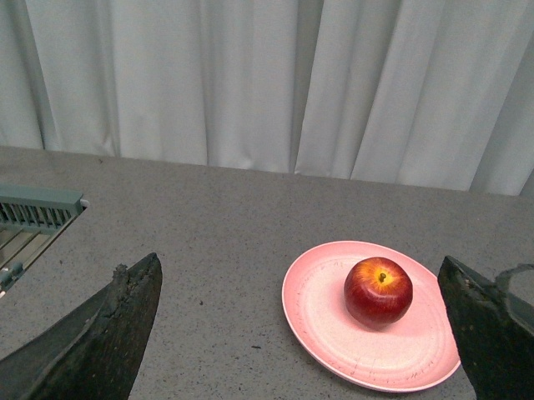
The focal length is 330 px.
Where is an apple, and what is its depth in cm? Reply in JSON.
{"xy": [377, 290], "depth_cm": 38.2}
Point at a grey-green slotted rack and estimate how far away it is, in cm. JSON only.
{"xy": [33, 217], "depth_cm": 63.8}
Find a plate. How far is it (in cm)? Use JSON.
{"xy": [334, 334], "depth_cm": 40.2}
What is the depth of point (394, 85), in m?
0.62
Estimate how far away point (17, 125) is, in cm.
76.7
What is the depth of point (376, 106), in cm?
64.3
